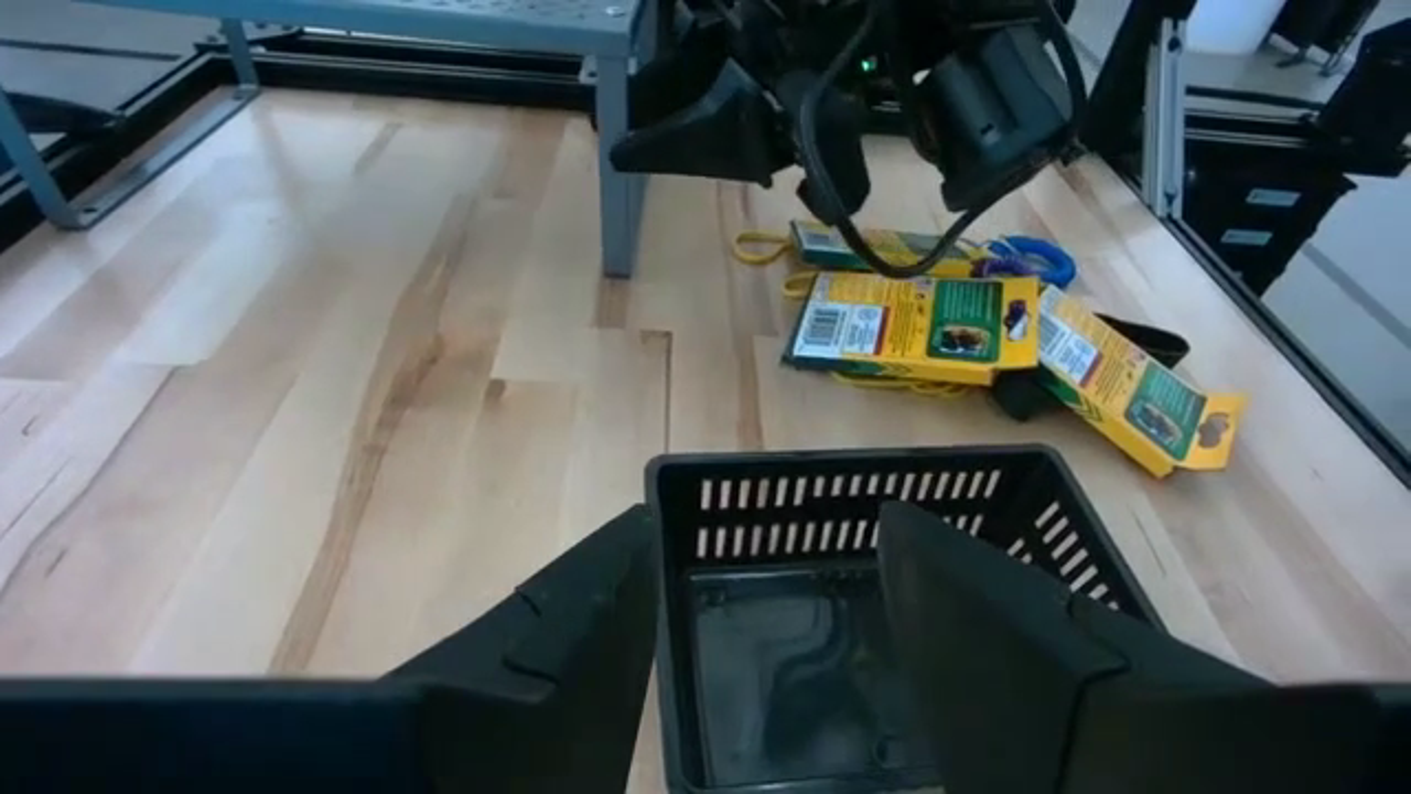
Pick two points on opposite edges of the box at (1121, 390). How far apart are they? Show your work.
Physical size ≈ 9.6 cm
Edge pixels: (1041, 344), (1228, 452)
Size in pixels = √((1228 - 1041)² + (452 - 344)²) = 216 px
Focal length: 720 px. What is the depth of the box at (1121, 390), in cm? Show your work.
Distance from the camera = focal length × physical size / size in pixels = 720 × 9.6 / 216 = 32.0 cm
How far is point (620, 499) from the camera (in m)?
0.297
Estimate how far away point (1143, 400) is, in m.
0.346
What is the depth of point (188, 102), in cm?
50.7
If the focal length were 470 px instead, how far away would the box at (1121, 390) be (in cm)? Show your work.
Distance from the camera = focal length × physical size / size in pixels = 470 × 9.6 / 216 = 20.9 cm
